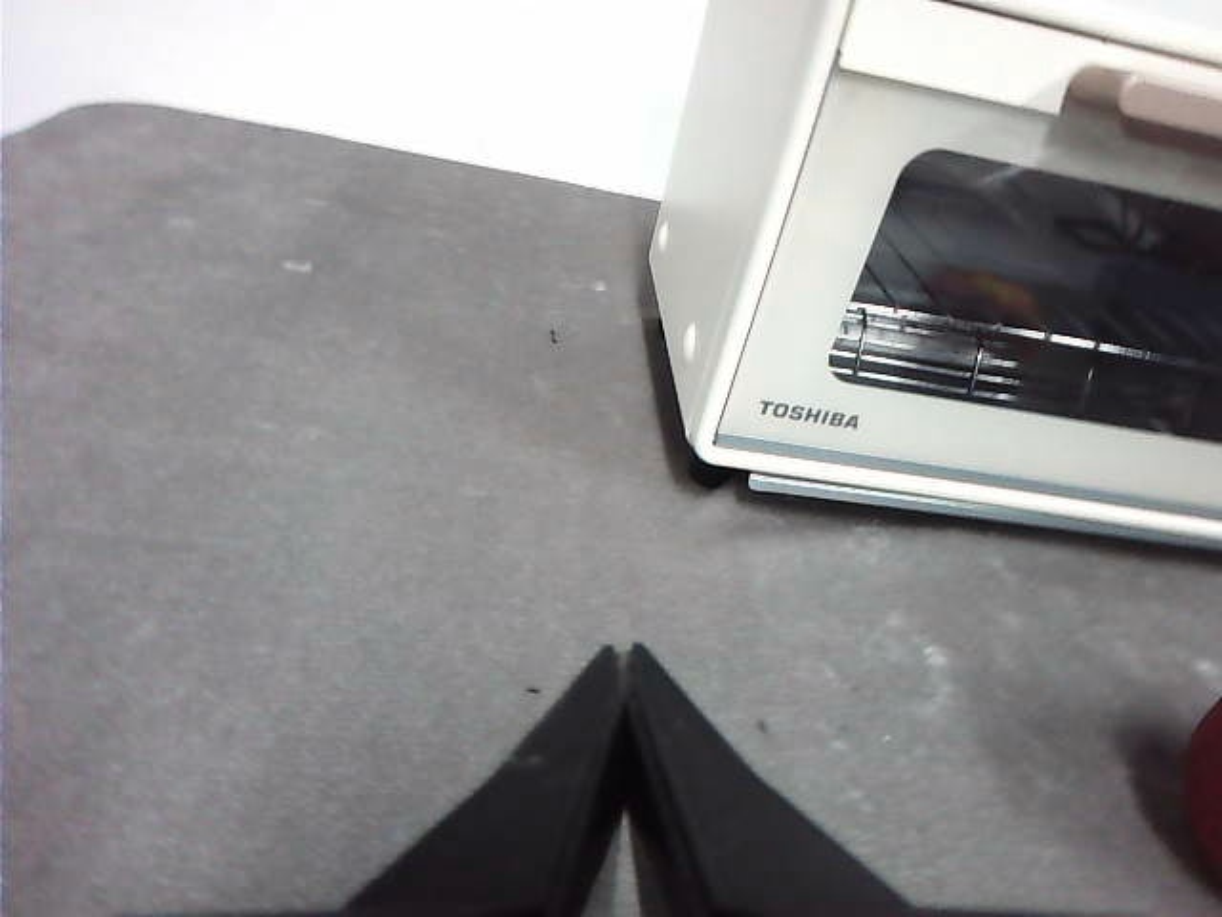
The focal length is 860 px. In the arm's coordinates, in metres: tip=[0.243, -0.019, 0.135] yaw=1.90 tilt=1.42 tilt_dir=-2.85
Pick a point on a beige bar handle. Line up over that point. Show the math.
Beige bar handle: at (1186, 109)
Going straight down, the gripper lands: below the picture
Error right in the picture ≈ 0.149 m
Error up in the picture ≈ 0.176 m
Picture right, in the arm's axes = (cos(yaw), sin(yaw)) = (cos(1.90), sin(1.90)) = (-0.323, 0.946)
Picture up, in the arm's axes = (-sin(yaw), cos(yaw)) = (-0.946, -0.323)
Move = error right · picture right + error up · picture up = 0.149 · (-0.323, 0.946) + 0.176 · (-0.946, -0.323) = (-0.215, 0.084) m
New position = tip + move = (0.243, -0.019) + (-0.215, 0.084) = (0.028, 0.065) m
Length of the move = √((-0.215)² + 0.084²) = 0.231 m
Lined up before the move (within 0.02 m)? 0.231 ≥ 0.02, so no
